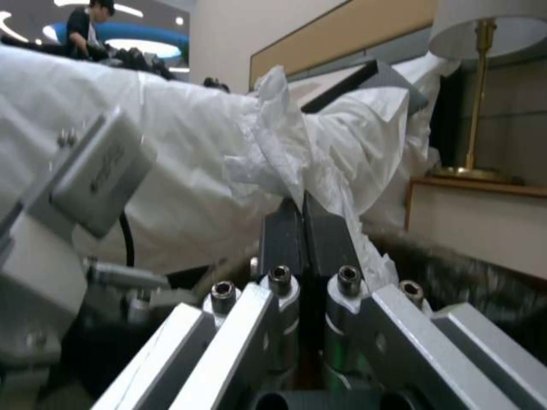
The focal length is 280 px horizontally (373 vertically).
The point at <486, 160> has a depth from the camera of 997 millimetres.
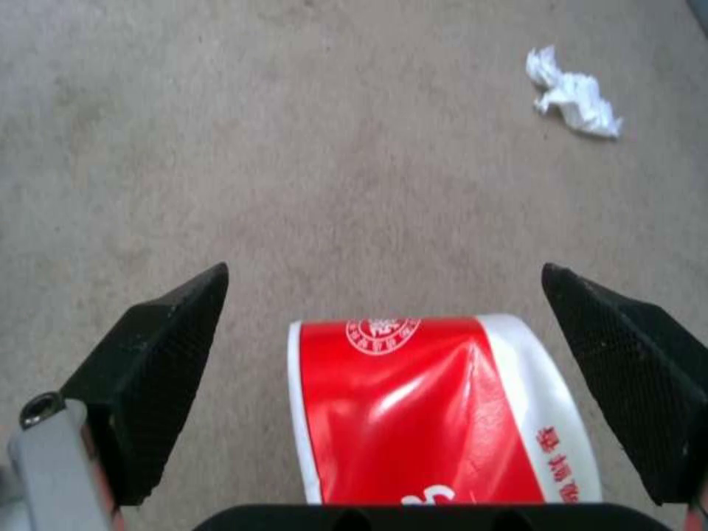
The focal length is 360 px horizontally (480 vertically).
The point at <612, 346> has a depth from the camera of 91 millimetres.
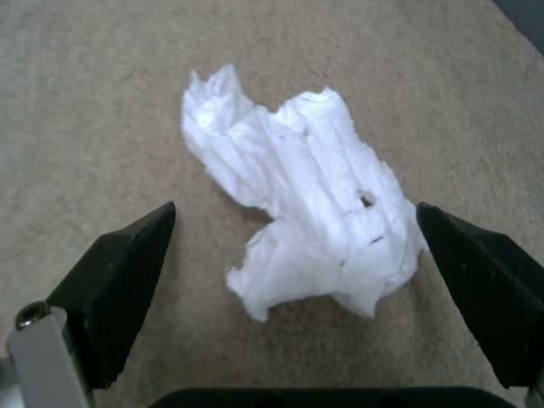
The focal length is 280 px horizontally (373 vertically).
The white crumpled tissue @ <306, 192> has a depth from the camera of 124 millimetres.
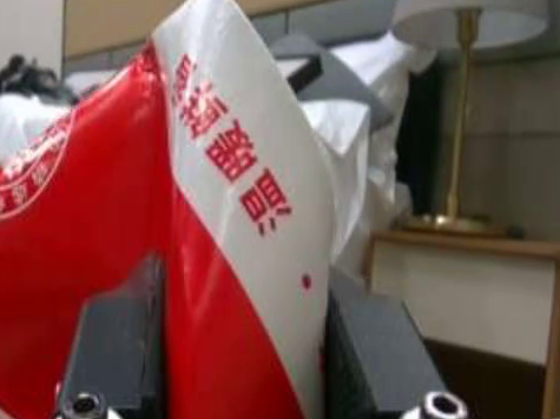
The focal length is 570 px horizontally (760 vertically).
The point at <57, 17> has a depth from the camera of 2678 millimetres.
